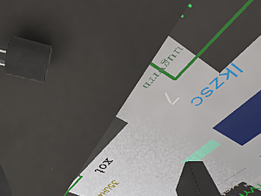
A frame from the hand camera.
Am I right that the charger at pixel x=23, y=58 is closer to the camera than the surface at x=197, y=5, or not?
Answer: yes
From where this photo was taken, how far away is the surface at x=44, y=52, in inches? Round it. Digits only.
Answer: 8
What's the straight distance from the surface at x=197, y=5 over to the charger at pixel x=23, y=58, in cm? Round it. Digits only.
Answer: 16
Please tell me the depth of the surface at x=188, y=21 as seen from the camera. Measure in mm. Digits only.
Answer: 238
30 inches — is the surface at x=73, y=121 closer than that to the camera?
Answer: yes
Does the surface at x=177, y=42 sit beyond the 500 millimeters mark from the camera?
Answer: no
